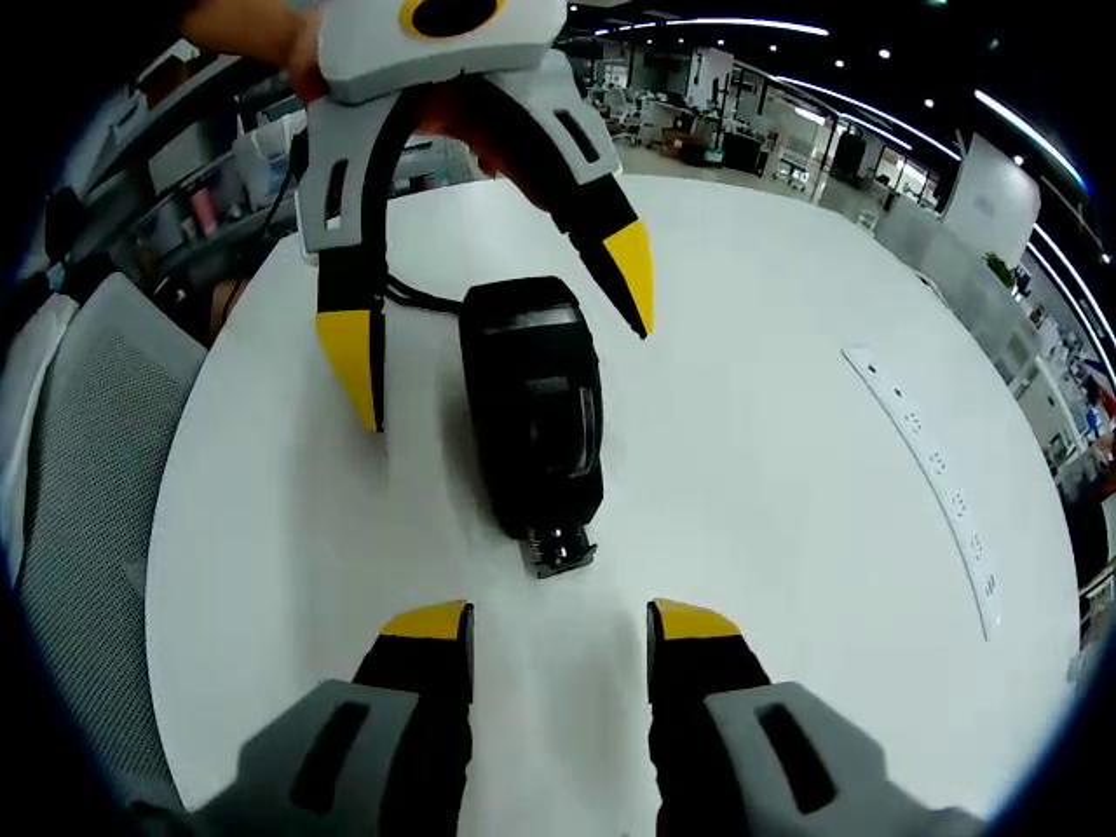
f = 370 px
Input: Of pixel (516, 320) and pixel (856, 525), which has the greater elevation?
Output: Pixel (516, 320)
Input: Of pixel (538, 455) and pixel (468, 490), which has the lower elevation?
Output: Pixel (468, 490)
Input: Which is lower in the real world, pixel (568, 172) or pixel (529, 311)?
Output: Pixel (529, 311)
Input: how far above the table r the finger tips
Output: Approx. 1.8 centimetres
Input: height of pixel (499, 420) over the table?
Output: Approx. 6.6 centimetres
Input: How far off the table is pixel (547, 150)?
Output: Approx. 12.8 centimetres
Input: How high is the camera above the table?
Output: Approx. 15.6 centimetres
